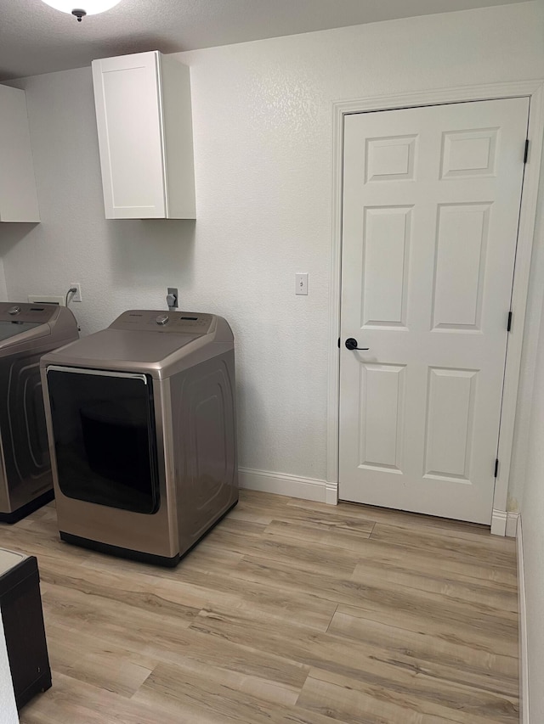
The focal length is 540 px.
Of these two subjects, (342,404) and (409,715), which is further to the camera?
(342,404)

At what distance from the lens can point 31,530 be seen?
2775 mm

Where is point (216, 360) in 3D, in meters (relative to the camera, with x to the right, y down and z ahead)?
(-0.27, -0.01, 2.64)

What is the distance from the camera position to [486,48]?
2.26 m

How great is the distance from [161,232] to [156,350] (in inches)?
38.3

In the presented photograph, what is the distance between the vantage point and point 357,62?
248cm

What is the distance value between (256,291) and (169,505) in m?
1.21

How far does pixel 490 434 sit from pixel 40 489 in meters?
2.41

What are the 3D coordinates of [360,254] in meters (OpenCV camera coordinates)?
(0.44, -0.53, 2.67)

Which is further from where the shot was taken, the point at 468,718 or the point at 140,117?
the point at 140,117

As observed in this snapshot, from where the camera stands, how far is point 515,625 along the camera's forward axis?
2043 mm

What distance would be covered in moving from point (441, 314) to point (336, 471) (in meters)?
1.02

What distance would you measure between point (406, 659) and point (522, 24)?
8.21 feet

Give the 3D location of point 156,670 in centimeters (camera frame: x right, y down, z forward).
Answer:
(-40, 107, 187)

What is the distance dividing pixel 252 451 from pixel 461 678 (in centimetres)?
162

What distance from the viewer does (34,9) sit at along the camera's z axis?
221cm

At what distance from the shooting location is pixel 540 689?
1333mm

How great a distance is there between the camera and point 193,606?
2.19 m

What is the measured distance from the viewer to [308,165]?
2.68 m

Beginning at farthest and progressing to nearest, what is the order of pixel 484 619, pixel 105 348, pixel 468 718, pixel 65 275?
pixel 65 275
pixel 105 348
pixel 484 619
pixel 468 718

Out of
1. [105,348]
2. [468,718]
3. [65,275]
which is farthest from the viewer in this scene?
[65,275]

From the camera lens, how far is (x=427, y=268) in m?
2.55

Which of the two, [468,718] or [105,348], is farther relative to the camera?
[105,348]
